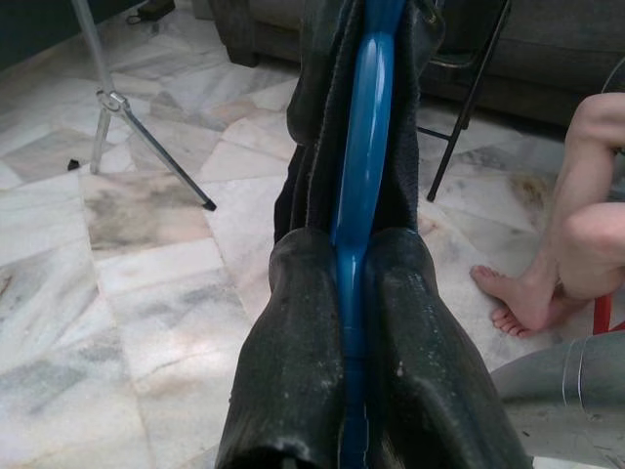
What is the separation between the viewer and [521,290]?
32.07 inches

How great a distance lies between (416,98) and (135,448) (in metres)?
0.783

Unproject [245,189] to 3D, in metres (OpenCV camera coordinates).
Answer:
(-0.184, -0.135, 1.065)

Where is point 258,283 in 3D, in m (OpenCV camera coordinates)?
(-0.126, 0.104, 0.901)

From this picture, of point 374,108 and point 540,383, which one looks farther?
point 540,383

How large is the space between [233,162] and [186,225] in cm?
25.6

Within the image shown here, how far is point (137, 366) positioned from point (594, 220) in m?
0.866

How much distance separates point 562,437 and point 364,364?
32.6 cm

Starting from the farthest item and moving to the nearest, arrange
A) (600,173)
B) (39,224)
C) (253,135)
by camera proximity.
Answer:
1. (253,135)
2. (39,224)
3. (600,173)

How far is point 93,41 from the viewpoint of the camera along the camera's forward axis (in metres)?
0.798

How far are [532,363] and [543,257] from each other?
1.751 ft

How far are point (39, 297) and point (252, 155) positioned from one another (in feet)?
2.086

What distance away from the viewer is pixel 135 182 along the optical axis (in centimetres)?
105.4

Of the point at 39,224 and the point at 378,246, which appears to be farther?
the point at 39,224

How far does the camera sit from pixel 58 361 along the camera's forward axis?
0.760 meters

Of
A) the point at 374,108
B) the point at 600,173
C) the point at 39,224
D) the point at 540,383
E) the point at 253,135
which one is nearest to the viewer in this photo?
the point at 374,108

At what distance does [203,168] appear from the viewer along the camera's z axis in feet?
3.626

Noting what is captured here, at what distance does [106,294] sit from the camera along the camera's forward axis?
852 millimetres

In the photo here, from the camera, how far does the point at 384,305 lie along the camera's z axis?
2.69 inches

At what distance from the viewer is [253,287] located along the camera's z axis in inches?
35.16

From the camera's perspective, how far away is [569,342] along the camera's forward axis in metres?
0.326

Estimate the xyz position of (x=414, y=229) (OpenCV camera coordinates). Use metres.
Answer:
(0.025, -0.002, 0.098)

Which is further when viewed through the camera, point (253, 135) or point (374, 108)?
point (253, 135)
